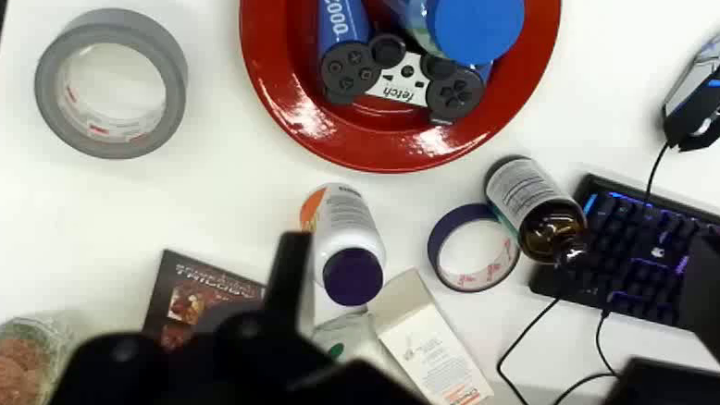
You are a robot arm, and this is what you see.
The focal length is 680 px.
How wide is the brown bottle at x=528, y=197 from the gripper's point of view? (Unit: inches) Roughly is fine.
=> Roughly 2 inches.
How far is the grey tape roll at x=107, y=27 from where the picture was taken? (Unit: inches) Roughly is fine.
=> Estimated at 19 inches.
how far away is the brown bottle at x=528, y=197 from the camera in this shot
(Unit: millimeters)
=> I'd estimate 571 millimeters.
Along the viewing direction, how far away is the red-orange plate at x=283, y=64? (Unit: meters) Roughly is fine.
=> 0.53 meters or so.
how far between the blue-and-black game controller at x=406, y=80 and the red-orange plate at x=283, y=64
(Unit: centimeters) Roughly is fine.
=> Best guess: 10 centimeters.
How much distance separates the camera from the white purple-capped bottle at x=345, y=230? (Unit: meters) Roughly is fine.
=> Roughly 0.53 meters from the viewpoint.
